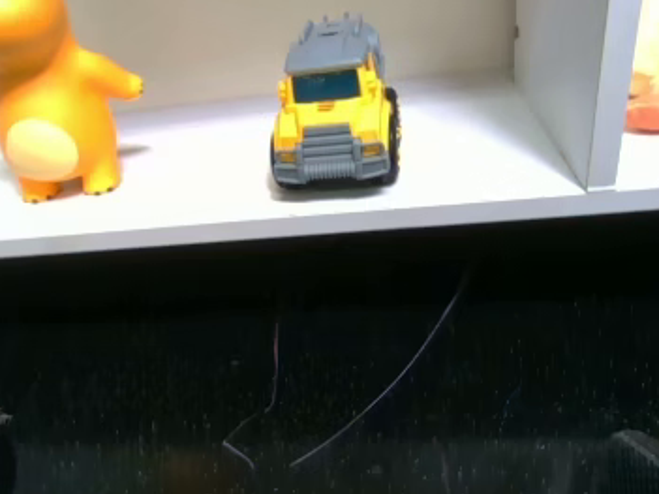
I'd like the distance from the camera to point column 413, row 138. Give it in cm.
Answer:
Point column 413, row 138 sits about 36.5 cm away.
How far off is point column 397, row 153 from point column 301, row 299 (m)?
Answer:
That's roughly 0.123 m.
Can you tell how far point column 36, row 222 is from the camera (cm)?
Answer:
Depth: 32.8 cm.
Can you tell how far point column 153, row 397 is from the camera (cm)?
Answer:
About 33.0 cm from the camera.
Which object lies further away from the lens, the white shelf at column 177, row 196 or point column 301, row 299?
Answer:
Point column 301, row 299 lies farther out.
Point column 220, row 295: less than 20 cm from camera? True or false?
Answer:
false
